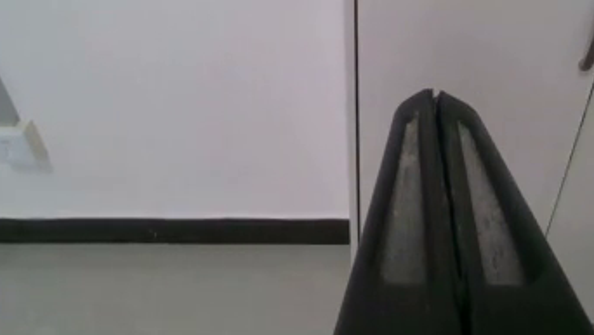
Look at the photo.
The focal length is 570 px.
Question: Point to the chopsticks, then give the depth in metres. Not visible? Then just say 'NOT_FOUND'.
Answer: NOT_FOUND

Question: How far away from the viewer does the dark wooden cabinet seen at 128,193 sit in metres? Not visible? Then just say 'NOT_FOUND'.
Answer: NOT_FOUND

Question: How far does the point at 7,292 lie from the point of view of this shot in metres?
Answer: It's roughly 1.039 meters from the lens.

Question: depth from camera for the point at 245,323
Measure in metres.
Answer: The camera is 0.951 meters from the point at 245,323.

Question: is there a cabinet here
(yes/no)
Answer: Yes.

